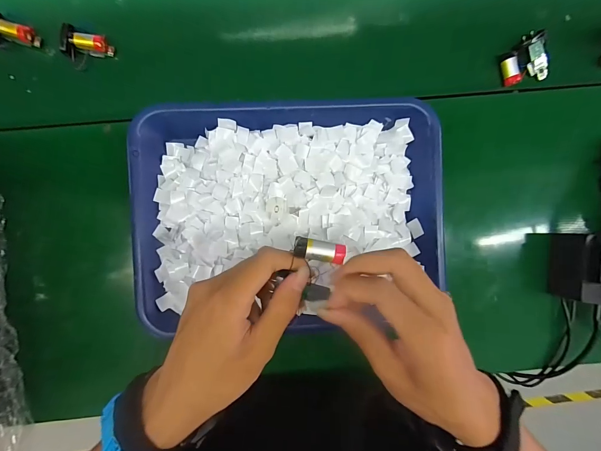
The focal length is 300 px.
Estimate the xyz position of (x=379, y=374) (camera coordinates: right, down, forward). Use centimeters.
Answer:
(5.5, 10.3, 20.9)

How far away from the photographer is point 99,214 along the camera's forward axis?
490mm

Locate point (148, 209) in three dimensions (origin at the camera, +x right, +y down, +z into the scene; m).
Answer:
(-0.165, -0.018, 0.327)

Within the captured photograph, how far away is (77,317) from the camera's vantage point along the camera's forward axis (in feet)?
1.44

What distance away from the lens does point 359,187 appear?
34.9 cm

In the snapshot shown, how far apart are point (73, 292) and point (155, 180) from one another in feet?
0.83

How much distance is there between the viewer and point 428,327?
0.18m

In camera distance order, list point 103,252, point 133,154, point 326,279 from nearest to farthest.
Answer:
point 326,279
point 133,154
point 103,252

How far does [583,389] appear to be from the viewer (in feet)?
3.99

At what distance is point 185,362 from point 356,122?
0.29 meters

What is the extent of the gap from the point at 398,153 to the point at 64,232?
1.568 feet

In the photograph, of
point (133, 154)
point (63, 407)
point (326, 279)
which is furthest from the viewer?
point (63, 407)

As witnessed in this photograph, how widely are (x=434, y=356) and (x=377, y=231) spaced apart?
0.19 m

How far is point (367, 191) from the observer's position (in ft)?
1.14

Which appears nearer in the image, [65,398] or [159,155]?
[159,155]

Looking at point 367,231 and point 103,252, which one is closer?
point 367,231

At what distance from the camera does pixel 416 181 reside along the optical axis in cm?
35.4

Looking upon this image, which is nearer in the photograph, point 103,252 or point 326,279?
point 326,279

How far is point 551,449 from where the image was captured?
1348mm

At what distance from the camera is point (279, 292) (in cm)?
20.8

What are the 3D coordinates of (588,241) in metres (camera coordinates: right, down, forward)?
(0.316, 0.017, 0.338)

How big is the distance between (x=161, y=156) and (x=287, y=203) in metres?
0.15

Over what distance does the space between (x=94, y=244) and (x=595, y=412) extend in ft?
6.09
